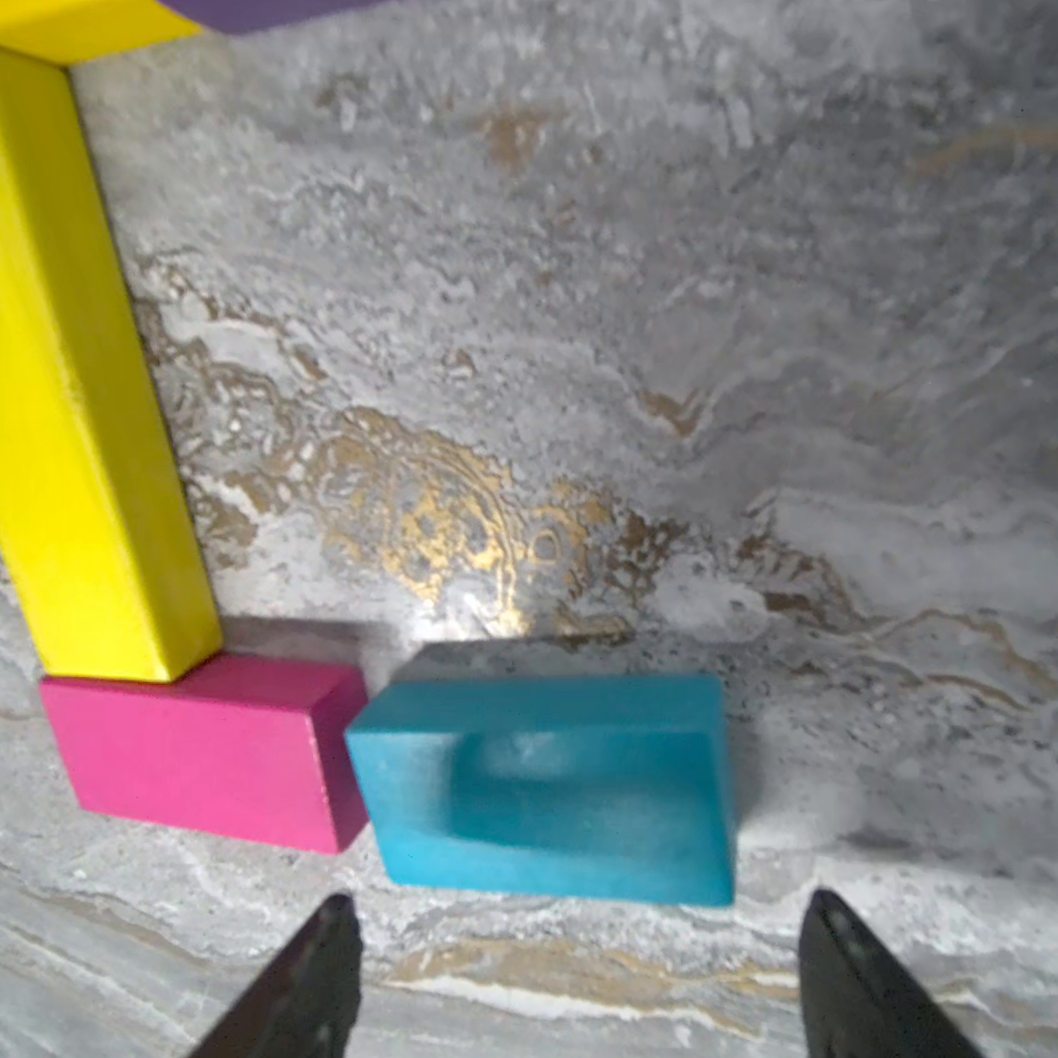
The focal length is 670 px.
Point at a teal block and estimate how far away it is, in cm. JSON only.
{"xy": [549, 786], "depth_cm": 9.9}
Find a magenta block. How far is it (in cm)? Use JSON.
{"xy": [199, 748], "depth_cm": 12.0}
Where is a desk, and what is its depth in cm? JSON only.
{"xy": [1004, 487], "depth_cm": 8.6}
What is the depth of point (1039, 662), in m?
0.092
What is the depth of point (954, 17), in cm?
7.4
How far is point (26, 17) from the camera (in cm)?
8.5
